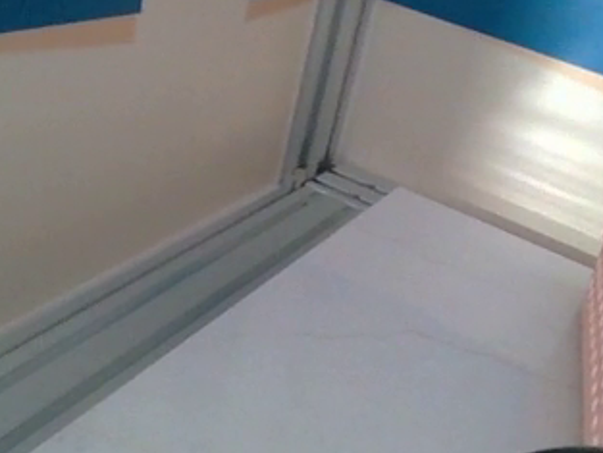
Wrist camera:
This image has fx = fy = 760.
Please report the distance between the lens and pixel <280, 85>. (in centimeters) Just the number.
60.0
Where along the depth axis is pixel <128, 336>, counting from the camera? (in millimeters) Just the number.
391
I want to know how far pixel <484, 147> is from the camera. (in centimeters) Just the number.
60.8
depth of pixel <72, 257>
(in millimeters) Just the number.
456
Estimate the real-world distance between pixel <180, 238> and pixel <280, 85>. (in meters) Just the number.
0.156
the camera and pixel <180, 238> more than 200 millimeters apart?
Yes
